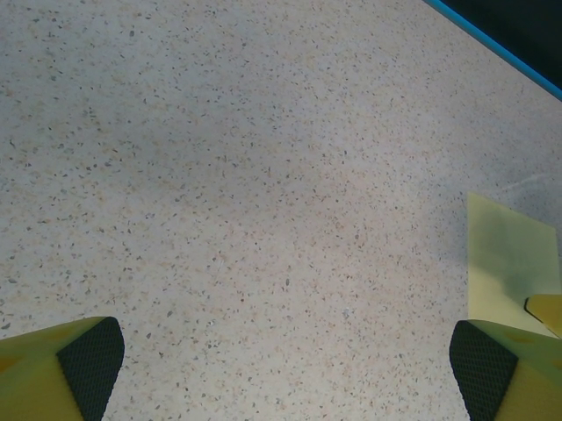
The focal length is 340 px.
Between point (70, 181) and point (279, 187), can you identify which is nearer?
point (70, 181)

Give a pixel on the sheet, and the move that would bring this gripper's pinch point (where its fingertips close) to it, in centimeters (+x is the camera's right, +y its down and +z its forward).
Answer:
(509,254), offset (28.6, 2.2, 33.2)

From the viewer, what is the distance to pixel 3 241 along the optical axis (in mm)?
204

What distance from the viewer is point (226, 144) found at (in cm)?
28.3

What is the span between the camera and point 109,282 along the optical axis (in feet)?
0.738

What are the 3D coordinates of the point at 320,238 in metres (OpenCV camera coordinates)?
(0.035, 0.025, 0.305)

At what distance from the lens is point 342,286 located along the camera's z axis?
306 millimetres

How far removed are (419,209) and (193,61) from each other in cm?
26.8

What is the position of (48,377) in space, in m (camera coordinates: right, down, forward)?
(-0.046, 0.033, 0.067)

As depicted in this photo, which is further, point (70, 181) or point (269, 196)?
point (269, 196)

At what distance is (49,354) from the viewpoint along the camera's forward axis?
6.9 centimetres

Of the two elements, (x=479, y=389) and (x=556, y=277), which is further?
(x=556, y=277)

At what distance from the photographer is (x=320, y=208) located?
31.2 cm

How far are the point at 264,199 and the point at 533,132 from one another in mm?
469

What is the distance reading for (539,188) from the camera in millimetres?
490

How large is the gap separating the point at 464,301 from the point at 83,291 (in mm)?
366

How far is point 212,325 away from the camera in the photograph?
0.816ft

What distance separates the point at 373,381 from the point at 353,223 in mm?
142
